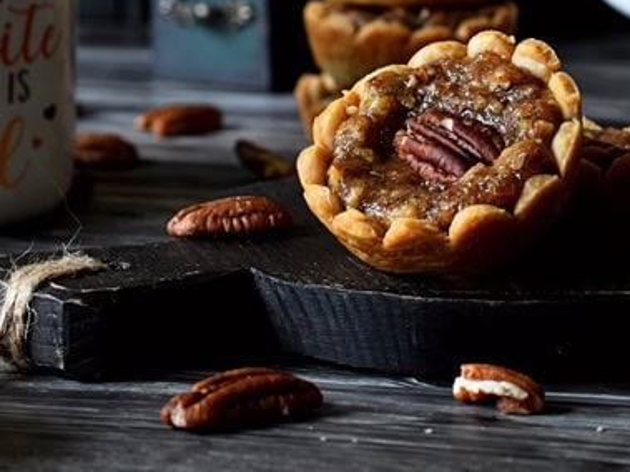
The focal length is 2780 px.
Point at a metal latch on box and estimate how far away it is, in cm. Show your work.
Pixel: (205, 10)
Edge pixels: (158, 7), (255, 15)
Size in pixels = sqrt((255 - 158)**2 + (15 - 7)**2) = 97 px
Physical size ~ 3.3 cm
Distance from the camera = focal length * physical size / size in pixels = 2780 * 3.3 / 97 = 94.6 cm
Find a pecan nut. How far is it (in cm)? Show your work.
Pixel: (241, 399)
Edge pixels: (160, 413), (319, 391)
Size in pixels = sqrt((319 - 160)**2 + (413 - 391)**2) = 161 px
Physical size ~ 3.4 cm
Distance from the camera = focal length * physical size / size in pixels = 2780 * 3.4 / 161 = 58.7 cm
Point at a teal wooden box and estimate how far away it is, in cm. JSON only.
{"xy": [231, 9], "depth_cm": 94.0}
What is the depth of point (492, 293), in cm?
61.6
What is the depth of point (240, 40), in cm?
94.5
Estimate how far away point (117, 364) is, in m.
0.623
